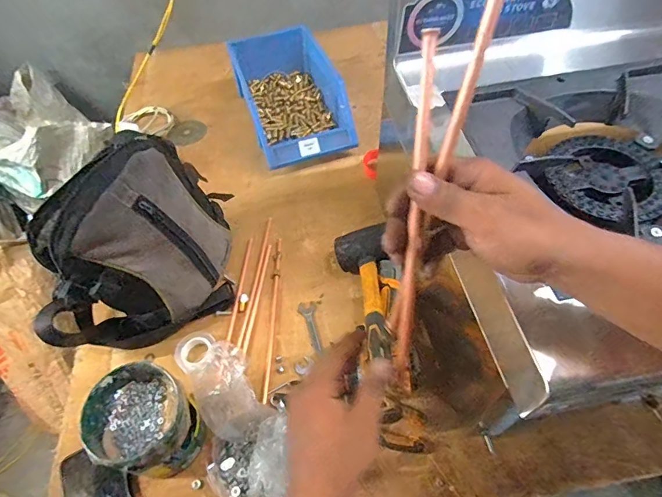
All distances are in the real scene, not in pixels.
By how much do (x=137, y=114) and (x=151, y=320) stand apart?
1.878 ft

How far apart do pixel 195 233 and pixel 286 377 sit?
0.255 meters

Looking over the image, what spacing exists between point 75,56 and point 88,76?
60mm

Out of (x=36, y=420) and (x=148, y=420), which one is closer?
(x=148, y=420)

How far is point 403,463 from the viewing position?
548 mm

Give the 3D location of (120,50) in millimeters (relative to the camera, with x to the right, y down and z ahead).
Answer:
(-575, -540, 1147)

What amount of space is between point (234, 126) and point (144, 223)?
0.475 metres

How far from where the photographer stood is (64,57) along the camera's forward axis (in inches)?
45.15

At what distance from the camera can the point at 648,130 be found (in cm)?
49.6

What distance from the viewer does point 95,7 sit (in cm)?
105.5

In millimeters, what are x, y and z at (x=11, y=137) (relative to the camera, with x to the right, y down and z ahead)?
(-876, -303, 1151)

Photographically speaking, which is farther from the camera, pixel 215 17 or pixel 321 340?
pixel 215 17

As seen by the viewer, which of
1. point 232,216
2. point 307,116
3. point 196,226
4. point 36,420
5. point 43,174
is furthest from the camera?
point 36,420

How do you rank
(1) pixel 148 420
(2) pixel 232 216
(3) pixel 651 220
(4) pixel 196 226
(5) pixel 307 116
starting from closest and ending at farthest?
(3) pixel 651 220 → (1) pixel 148 420 → (4) pixel 196 226 → (2) pixel 232 216 → (5) pixel 307 116

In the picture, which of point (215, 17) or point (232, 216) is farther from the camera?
point (215, 17)

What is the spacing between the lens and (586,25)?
602 millimetres

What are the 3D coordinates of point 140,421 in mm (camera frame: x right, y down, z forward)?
(-231, 210, 510)

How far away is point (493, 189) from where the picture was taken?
10.47 inches

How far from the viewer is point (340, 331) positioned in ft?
2.182

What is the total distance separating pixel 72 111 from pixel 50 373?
2.420 ft

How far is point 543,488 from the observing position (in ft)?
1.711

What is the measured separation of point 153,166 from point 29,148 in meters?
0.688

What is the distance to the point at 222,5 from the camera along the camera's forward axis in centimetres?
110.2
